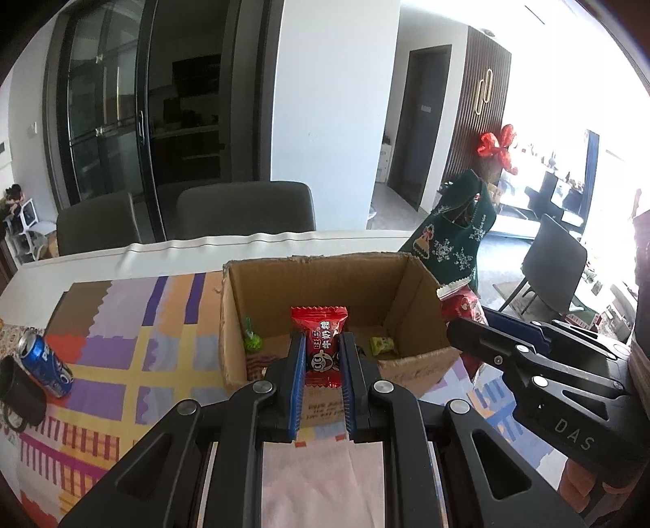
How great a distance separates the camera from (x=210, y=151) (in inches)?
104.58

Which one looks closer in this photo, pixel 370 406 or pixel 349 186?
pixel 370 406

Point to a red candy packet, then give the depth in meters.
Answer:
(320, 325), 0.125 meters

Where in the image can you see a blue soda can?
(44,367)

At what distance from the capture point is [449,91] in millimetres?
1782

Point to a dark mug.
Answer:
(20, 396)

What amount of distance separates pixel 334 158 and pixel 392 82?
2.862 m

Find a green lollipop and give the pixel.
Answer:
[252, 340]

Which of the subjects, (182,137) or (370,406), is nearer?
(370,406)

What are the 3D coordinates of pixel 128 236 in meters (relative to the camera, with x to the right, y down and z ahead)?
(-0.602, -0.124, 0.599)

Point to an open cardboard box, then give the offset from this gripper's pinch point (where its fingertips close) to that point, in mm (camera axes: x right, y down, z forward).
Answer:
(410, 280), offset (119, -30, 189)

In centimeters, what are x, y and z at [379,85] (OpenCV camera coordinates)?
(30.1, -100.8, 101.1)

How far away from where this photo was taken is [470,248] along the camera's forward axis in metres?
0.357

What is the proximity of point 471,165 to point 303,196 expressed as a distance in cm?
244.9

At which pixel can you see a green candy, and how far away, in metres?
[382,345], 0.353 metres

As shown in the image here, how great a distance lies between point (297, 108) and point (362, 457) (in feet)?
4.376

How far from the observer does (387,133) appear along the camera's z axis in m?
3.194

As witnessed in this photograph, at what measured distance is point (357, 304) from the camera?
35.2 cm

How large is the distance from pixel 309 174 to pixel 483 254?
195.2 centimetres

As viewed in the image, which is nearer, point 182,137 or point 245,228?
point 245,228

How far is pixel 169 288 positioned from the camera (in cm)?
43.1

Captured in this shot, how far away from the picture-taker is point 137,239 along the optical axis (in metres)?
0.615

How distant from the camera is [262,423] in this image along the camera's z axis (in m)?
0.067
